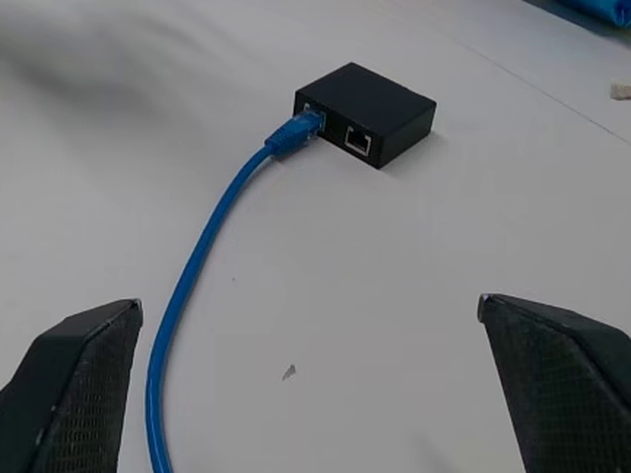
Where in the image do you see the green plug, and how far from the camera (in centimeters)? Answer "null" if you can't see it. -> null
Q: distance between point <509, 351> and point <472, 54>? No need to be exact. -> Approx. 31 centimeters
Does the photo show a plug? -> Yes
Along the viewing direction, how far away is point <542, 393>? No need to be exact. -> Approx. 9 centimeters
